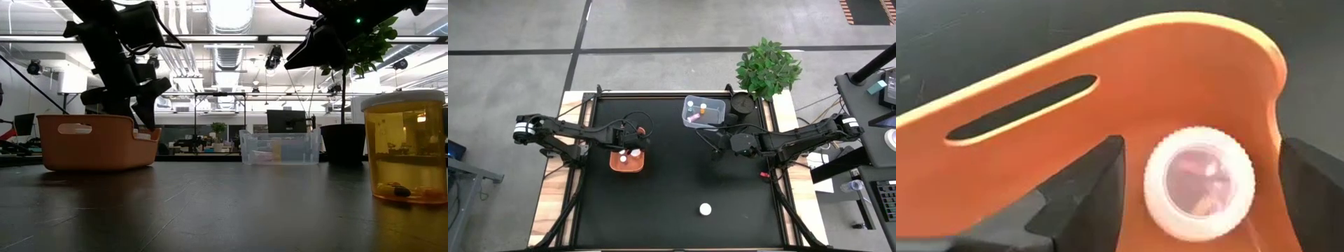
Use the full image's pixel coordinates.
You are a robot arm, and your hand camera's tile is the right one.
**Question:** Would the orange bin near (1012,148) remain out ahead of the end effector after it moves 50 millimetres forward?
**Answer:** Nope

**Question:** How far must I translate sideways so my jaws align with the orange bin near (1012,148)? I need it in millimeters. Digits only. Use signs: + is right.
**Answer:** -69

